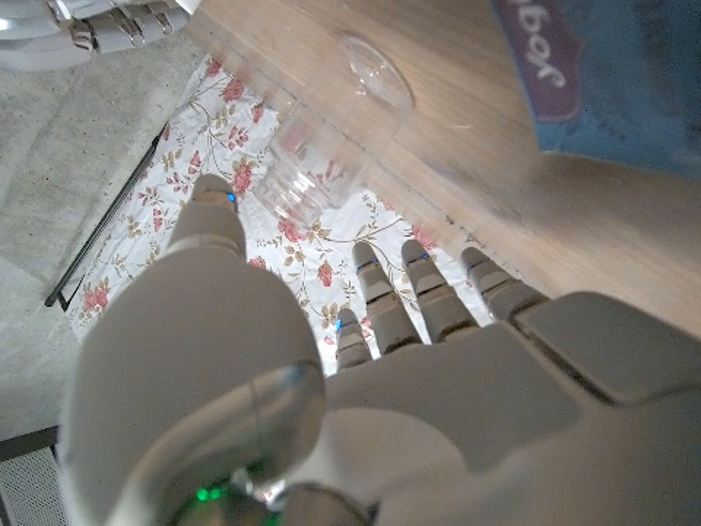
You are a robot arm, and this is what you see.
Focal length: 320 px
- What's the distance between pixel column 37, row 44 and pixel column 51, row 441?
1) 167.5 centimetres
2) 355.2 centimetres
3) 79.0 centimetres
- 1
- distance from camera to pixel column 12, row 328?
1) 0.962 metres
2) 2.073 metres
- 1
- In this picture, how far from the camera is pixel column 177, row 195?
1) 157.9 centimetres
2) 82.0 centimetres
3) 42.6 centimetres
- 2
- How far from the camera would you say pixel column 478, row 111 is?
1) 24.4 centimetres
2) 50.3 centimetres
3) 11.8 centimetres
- 3
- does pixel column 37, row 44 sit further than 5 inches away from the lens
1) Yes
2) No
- 1
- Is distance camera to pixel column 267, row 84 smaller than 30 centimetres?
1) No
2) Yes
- 1
